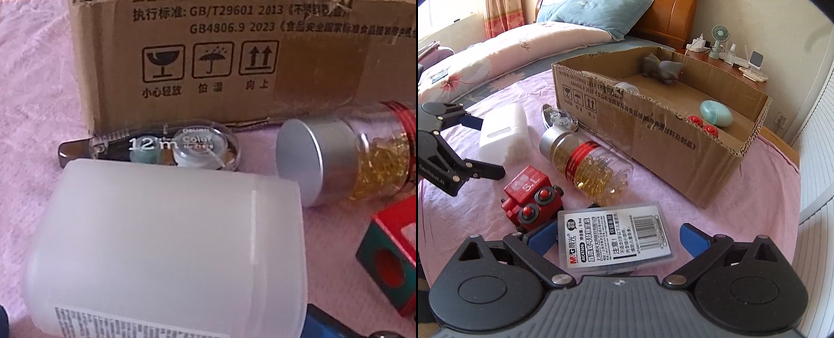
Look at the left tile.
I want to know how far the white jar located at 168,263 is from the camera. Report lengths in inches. 4.6in.
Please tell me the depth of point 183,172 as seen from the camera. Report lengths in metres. 0.147m.
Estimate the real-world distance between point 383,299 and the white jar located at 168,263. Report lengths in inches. 4.0in.
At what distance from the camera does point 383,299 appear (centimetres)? 16.4cm.
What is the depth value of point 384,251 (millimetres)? 165mm.
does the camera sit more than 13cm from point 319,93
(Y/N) Y.
